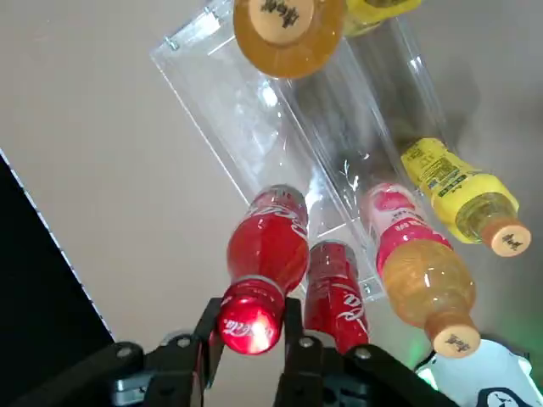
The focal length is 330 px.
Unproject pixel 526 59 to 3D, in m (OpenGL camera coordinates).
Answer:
(0.304, 0.178, -0.392)

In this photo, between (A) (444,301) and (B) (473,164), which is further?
(B) (473,164)

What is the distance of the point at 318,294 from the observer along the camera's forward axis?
11.03 inches

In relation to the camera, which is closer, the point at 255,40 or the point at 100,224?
the point at 255,40

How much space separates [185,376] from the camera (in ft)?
0.278

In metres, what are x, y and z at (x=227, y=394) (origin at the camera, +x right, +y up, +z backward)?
(-0.098, -0.405, -0.709)

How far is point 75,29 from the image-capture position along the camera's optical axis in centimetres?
43.1

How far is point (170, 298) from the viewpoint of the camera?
2.008ft

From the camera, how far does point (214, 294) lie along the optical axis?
0.597 m

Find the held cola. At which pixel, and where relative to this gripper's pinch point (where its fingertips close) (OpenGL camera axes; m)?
(267, 253), offset (0.006, 0.027, -0.012)

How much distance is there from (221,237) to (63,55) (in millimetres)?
343

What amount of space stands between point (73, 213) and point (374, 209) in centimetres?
49.1

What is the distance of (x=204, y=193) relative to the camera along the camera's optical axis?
1.687ft

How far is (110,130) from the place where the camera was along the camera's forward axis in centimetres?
48.5

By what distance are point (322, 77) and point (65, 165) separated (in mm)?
417

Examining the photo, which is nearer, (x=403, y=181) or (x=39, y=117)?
(x=403, y=181)

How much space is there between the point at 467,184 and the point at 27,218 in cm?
64.5

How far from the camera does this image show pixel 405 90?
1.381ft
